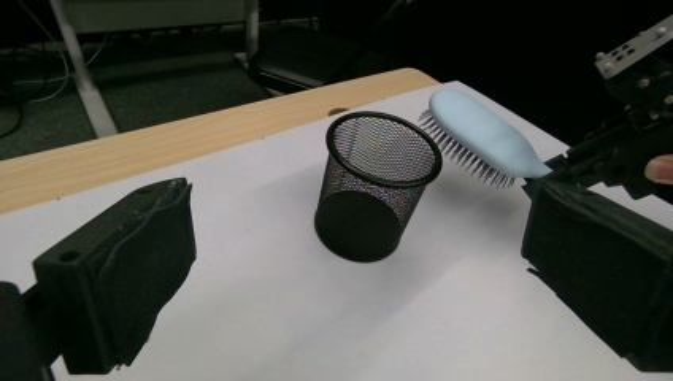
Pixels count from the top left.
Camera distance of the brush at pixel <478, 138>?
Roughly 31.8 centimetres

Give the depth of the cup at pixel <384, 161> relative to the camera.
Roughly 31.3 centimetres

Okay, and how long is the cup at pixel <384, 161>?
Roughly 12.5 centimetres

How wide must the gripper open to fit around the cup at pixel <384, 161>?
Roughly 7.5 centimetres

